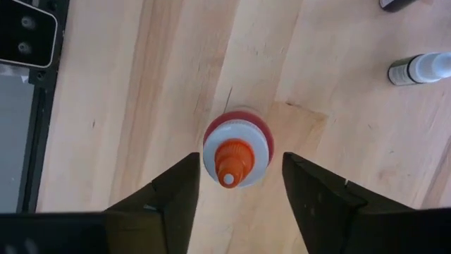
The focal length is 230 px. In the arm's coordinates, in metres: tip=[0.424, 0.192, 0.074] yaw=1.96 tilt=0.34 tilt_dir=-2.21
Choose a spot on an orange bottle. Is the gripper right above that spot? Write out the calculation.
Orange bottle: at (236, 155)
Spot straight below the gripper: (246, 164)
Offset right in the picture: about -0.002 m
Offset up in the picture: about 0.009 m
Picture right, in the arm's axes = (cos(yaw), sin(yaw)) = (cos(1.96), sin(1.96)) = (-0.379, 0.925)
Picture up, in the arm's axes = (-sin(yaw), cos(yaw)) = (-0.925, -0.379)
Move = offset right * picture right + offset up * picture up = -0.002 * (-0.379, 0.925) + 0.009 * (-0.925, -0.379) = (-0.008, -0.005) m
New position = tip + move = (0.424, 0.192) + (-0.008, -0.005) = (0.416, 0.187) m
Length of the move = sqrt((-0.008)^2 + (-0.005)^2) = 0.009 m
Lined up (within 0.02 m)? 0.009 < 0.02, so yes
